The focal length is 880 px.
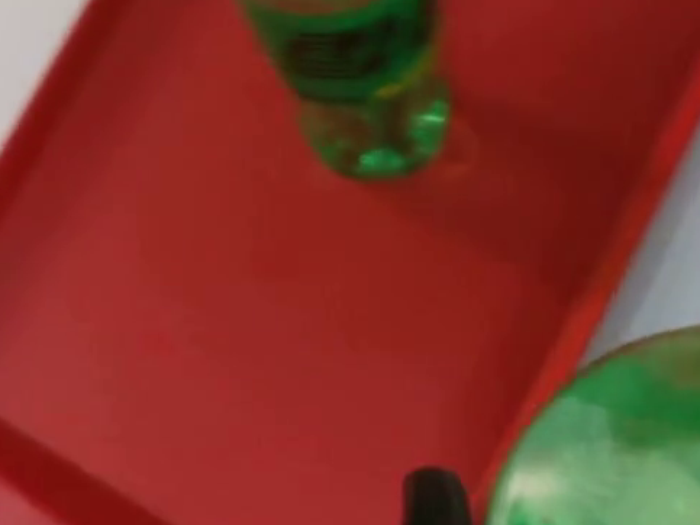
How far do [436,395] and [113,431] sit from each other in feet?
0.45

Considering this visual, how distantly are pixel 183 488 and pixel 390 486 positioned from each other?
0.09 meters

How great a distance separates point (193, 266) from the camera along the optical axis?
0.38m

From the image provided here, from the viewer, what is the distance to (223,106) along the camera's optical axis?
0.40 metres

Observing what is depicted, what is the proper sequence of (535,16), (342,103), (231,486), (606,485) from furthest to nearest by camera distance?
1. (535,16)
2. (231,486)
3. (342,103)
4. (606,485)

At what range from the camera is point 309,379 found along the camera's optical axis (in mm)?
366

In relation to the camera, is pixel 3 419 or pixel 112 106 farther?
pixel 112 106

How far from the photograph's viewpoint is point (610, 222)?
363mm

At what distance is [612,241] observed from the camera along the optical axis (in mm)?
360

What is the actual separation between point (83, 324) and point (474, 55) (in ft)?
0.68

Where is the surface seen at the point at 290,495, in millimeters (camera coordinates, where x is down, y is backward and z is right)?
(95, -357, -24)

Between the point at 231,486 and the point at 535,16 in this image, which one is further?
the point at 535,16

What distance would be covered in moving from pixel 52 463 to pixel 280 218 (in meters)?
0.14

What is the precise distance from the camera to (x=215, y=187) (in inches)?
15.37

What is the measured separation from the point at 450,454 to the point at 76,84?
0.23 meters

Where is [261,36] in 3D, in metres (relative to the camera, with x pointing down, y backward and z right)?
(-0.066, -0.262, -0.026)

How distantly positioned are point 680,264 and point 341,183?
14.3cm

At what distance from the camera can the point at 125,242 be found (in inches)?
15.37

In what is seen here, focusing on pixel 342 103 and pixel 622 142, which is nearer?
pixel 342 103

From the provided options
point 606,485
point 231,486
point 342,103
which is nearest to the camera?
point 606,485

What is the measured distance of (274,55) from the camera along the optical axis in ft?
0.89

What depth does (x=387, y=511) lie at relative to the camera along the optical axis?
350mm

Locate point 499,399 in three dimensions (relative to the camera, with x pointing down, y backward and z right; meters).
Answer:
(0.055, -0.354, 0.060)
